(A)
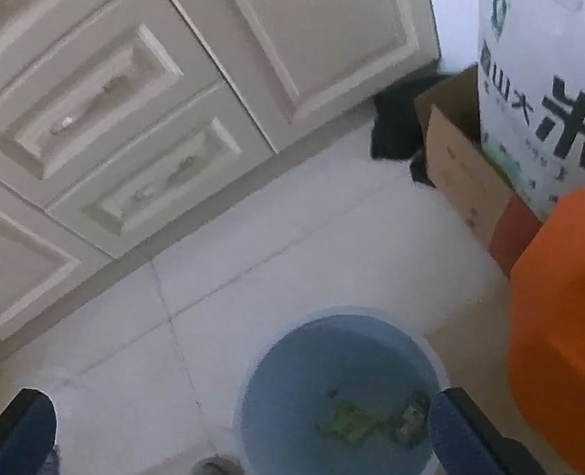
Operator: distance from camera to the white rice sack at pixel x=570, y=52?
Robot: Depth: 0.344 meters.
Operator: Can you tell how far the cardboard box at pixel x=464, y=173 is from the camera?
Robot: The depth is 0.647 meters.
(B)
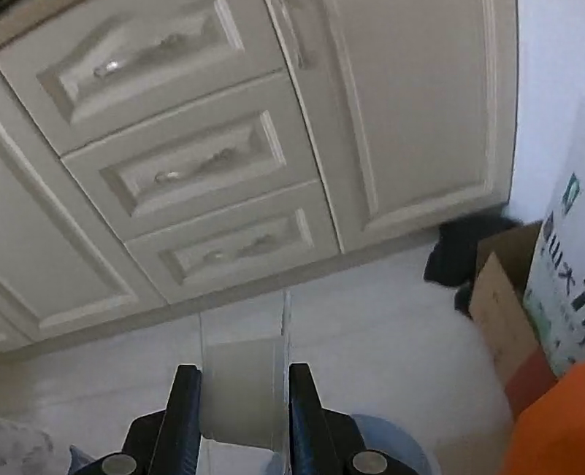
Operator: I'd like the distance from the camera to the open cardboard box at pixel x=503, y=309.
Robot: About 0.690 meters.
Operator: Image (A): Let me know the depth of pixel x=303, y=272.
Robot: The depth is 0.826 meters.
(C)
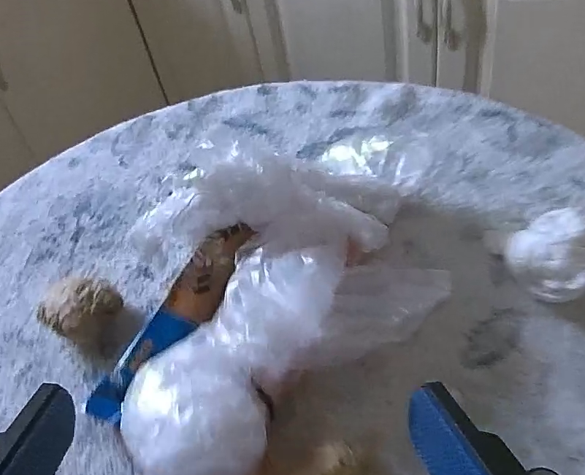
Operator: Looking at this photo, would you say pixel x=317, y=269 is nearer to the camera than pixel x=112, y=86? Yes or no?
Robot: yes
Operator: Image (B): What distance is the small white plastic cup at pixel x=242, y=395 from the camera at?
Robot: Close to 0.111 meters.
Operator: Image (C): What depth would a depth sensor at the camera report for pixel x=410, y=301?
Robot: 0.145 meters, roughly.
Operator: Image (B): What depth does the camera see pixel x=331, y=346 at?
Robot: Around 0.903 meters.
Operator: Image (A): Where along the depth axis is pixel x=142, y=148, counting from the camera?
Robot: The depth is 0.711 meters.
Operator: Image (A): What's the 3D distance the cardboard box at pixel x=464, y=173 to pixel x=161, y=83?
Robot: Roughly 0.476 meters.
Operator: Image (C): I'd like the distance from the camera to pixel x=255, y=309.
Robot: About 0.128 meters from the camera.
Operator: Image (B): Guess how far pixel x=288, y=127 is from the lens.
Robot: Close to 0.703 meters.
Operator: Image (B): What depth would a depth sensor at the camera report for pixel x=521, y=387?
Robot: I'd estimate 0.659 meters.
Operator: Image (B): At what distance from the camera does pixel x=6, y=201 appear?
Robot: Pixel x=6, y=201 sits about 0.680 meters away.
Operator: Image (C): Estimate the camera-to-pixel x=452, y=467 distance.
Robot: Roughly 0.084 meters.
